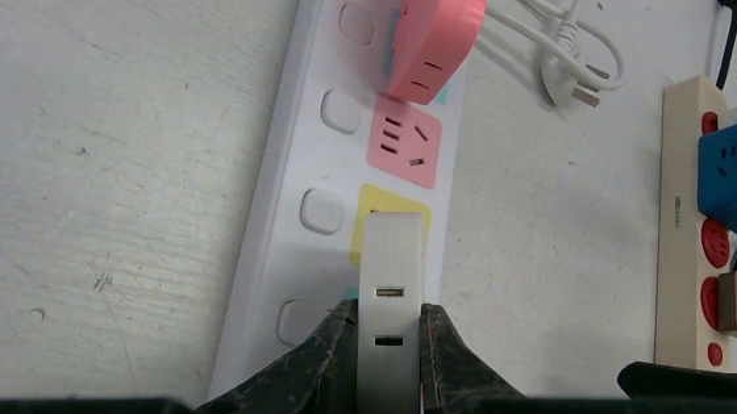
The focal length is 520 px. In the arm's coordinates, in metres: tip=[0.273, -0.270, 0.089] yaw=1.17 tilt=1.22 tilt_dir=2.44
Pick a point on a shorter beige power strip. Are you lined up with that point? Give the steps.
Shorter beige power strip: pixel (677, 213)
Spot straight below the gripper: (315, 327)
Error right in the image: about 0.282 m
Error up in the image: about 0.097 m
Image right, in the arm's axes = (cos(yaw), sin(yaw)) = (cos(1.17), sin(1.17)) = (0.390, 0.921)
Image up, in the arm's axes = (-sin(yaw), cos(yaw)) = (-0.921, 0.390)
Move = error right * image right + error up * image up = 0.282 * (0.390, 0.921) + 0.097 * (-0.921, 0.390) = (0.021, 0.298) m
Goal = tip + move = (0.273, -0.270) + (0.021, 0.298) = (0.294, 0.028) m
Length of the move = sqrt(0.021^2 + 0.298^2) = 0.299 m
Lined up (within 0.02 m)? 0.299 >= 0.02, so no
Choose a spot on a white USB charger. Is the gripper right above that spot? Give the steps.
White USB charger: pixel (392, 251)
Spot straight below the gripper: (315, 327)
Error right in the image: about -0.008 m, after correcting for the viewing angle (in raw pixels, the point is right of the landing spot)
Error up in the image: about 0.015 m
Image right, in the arm's axes = (cos(yaw), sin(yaw)) = (cos(1.17), sin(1.17)) = (0.390, 0.921)
Image up, in the arm's axes = (-sin(yaw), cos(yaw)) = (-0.921, 0.390)
Move = error right * image right + error up * image up = -0.008 * (0.390, 0.921) + 0.015 * (-0.921, 0.390) = (-0.017, -0.002) m
Goal = tip + move = (0.273, -0.270) + (-0.017, -0.002) = (0.256, -0.272) m
Length of the move = sqrt((-0.017)^2 + (-0.002)^2) = 0.017 m
Lined up (within 0.02 m)? 0.017 < 0.02, so yes
